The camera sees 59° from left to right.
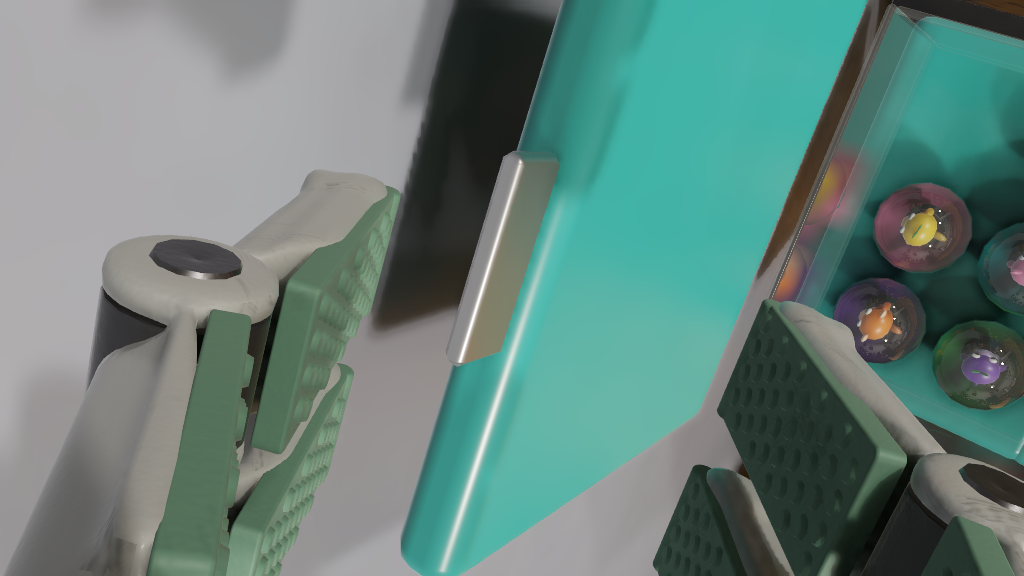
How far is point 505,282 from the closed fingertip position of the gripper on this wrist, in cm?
7.5

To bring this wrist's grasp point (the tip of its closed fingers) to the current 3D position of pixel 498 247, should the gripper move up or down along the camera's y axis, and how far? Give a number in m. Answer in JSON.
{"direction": "up", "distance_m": 0.030}

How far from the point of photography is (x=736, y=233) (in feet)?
1.03

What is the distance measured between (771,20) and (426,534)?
16.9cm

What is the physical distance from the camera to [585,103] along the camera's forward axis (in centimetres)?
19.3

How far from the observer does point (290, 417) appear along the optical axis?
9.5 centimetres

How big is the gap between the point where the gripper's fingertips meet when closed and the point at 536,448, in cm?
11.8

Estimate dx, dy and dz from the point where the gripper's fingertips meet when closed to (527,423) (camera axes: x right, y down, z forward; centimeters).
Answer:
(0.1, 1.3, 10.3)

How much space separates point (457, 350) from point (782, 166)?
17.9cm

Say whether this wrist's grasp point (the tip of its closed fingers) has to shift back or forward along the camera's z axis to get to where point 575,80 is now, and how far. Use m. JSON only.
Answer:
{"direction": "forward", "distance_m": 0.065}

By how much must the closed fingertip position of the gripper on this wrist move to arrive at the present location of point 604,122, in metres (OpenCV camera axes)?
(0.017, -0.057, 0.068)

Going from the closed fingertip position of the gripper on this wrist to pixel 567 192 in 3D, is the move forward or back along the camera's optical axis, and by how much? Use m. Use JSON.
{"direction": "forward", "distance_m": 0.072}

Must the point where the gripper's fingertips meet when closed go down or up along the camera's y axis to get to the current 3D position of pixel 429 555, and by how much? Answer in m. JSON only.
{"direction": "down", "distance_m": 0.048}

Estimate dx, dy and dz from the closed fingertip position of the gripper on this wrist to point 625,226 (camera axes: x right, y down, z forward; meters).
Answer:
(0.026, -0.037, 0.101)

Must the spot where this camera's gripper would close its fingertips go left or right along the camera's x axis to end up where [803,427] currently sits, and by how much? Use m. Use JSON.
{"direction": "right", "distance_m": 0.032}

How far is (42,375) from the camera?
186 mm

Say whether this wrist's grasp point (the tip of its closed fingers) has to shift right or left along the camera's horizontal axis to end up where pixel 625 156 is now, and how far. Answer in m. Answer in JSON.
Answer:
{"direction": "right", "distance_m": 0.023}

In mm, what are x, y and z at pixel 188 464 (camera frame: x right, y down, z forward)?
(-21, 11, 58)

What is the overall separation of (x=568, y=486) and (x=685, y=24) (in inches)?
5.67

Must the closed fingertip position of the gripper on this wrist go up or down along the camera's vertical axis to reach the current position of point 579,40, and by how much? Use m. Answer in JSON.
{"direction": "up", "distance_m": 0.074}
